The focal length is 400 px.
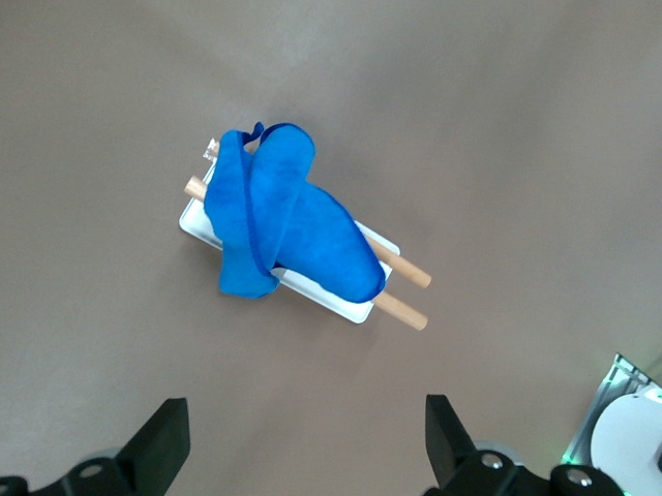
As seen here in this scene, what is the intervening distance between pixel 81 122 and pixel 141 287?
0.176 meters

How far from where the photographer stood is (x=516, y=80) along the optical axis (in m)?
0.542

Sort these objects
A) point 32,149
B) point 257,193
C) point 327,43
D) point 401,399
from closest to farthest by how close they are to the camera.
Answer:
point 257,193
point 32,149
point 327,43
point 401,399

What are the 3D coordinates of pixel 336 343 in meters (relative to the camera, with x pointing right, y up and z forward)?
(0.003, -0.110, 0.484)

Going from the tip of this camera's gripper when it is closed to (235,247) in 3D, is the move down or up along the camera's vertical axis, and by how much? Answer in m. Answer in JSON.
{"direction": "up", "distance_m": 0.066}

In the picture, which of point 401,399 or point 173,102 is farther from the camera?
point 401,399

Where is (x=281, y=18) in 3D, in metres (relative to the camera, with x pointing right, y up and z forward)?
(-0.059, 0.265, 0.450)

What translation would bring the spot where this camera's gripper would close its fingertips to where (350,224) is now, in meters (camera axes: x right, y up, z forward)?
(0.024, 0.087, 0.190)

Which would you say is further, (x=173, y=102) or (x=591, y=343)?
(x=591, y=343)

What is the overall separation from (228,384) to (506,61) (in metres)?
0.545

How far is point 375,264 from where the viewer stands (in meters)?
0.349

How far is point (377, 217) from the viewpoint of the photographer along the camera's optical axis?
0.492 metres

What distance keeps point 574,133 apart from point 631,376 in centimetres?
39.1

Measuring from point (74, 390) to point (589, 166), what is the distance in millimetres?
715

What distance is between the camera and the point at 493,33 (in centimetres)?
53.0

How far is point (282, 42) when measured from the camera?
45.2cm

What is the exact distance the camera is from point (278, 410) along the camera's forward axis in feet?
1.530

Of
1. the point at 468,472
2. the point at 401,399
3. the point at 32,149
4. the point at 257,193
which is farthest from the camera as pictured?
the point at 401,399

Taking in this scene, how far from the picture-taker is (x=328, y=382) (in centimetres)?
48.3

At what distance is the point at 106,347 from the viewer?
1.351 ft

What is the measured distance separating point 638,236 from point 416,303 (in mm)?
395

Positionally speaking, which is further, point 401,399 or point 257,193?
point 401,399

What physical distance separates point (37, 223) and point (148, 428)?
363 mm

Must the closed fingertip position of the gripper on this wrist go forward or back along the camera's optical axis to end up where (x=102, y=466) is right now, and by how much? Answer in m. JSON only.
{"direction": "back", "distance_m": 0.060}

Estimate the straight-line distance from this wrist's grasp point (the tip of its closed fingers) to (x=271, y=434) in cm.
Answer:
34.2

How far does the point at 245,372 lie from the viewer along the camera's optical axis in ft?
1.489

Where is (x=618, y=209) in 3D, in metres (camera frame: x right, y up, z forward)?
(0.432, 0.066, 0.604)
